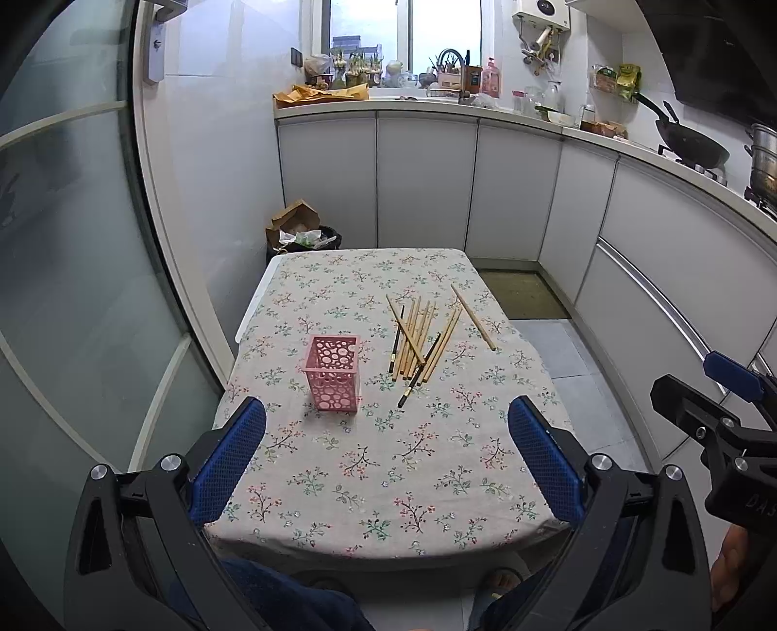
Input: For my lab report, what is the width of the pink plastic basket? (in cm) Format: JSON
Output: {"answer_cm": 8}
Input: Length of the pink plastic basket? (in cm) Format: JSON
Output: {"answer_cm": 12}
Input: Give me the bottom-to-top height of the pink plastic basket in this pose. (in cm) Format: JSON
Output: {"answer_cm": 9}
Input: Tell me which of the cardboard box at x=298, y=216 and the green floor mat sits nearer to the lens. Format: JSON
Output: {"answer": "cardboard box"}
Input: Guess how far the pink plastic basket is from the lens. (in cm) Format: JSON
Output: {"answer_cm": 49}
